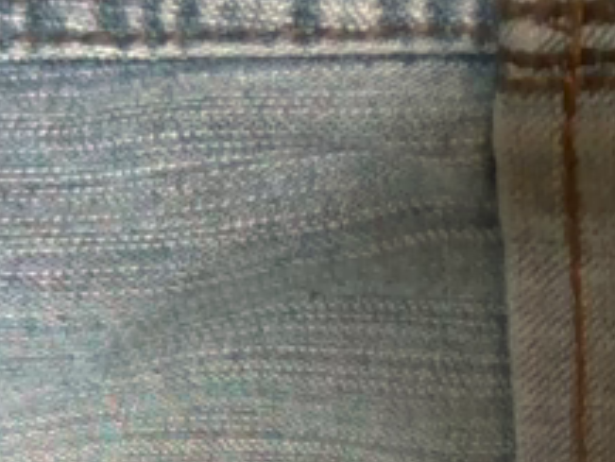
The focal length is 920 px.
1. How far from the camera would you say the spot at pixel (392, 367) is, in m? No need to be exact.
0.09m.
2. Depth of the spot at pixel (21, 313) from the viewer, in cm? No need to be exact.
10cm.
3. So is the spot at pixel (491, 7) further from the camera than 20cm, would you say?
No.
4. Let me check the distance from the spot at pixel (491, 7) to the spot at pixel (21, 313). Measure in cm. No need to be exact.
6cm.
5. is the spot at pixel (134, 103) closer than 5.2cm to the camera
No.
